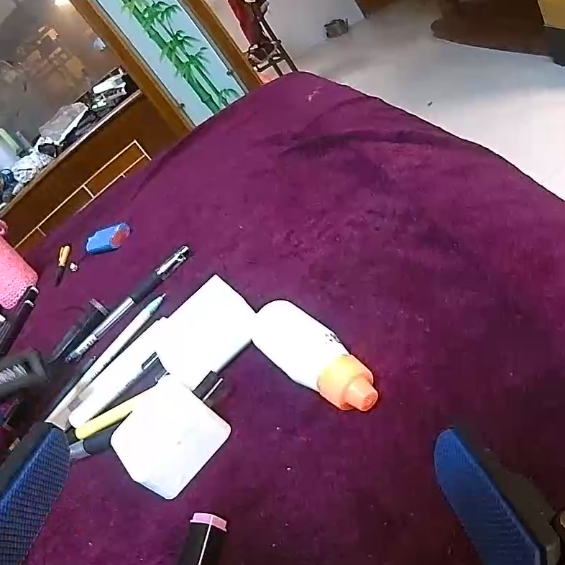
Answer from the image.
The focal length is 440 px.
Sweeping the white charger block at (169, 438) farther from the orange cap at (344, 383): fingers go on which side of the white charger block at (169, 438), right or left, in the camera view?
Right
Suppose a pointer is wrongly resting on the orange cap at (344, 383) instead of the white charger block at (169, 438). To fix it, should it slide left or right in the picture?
Left
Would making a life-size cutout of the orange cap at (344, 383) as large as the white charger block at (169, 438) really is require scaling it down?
No
